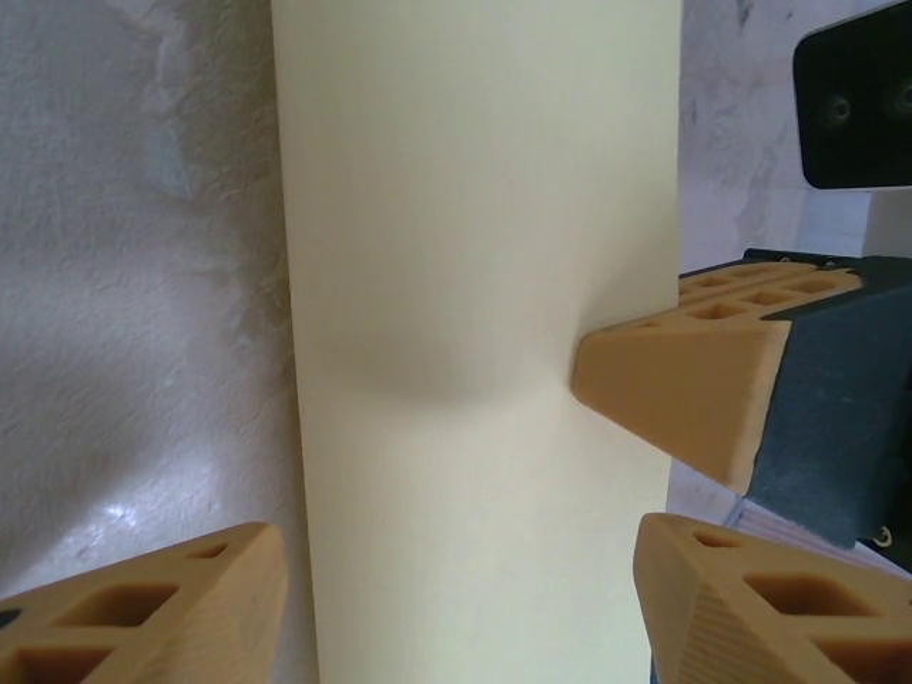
In the image seen by the wrist camera, must the arm shift upward or downward to aim at the paper located at (479,150)?
Up.
How far is the paper located at (479,150) beyond where the jaws currently end, along the gripper axis?
~1.3in.
